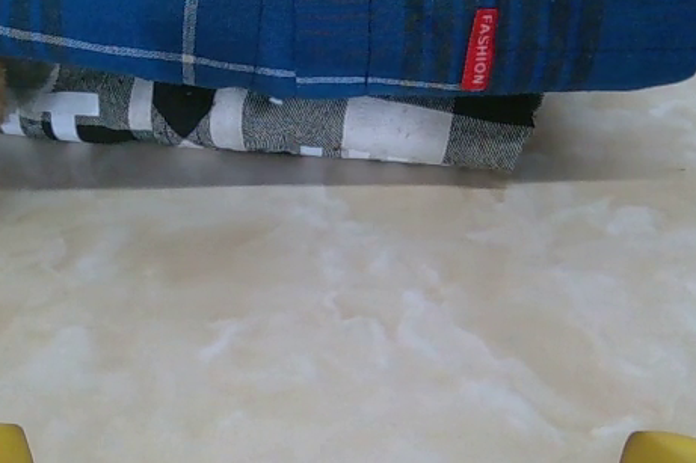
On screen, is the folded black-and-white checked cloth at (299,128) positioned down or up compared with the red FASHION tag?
down

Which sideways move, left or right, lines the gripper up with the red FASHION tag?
right

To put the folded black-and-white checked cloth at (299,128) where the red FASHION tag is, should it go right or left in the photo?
right

